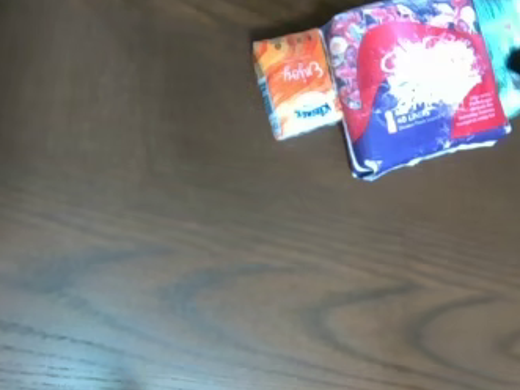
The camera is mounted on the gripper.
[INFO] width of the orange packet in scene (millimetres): 54
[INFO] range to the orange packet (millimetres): 390
